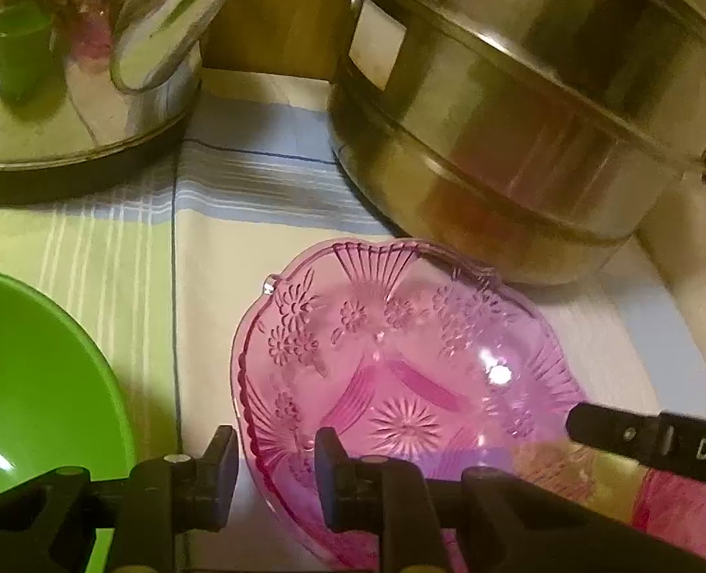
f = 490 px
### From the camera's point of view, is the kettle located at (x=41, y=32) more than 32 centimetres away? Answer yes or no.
No.

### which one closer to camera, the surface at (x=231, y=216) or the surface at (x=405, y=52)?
I'd say the surface at (x=405, y=52).

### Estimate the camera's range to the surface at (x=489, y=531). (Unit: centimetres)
Looks like 7 centimetres.

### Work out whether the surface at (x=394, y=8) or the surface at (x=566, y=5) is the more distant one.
The surface at (x=394, y=8) is further.

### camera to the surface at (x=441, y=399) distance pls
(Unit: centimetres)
It's roughly 26 centimetres from the lens.

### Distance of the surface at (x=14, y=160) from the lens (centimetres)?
Its depth is about 22 centimetres.

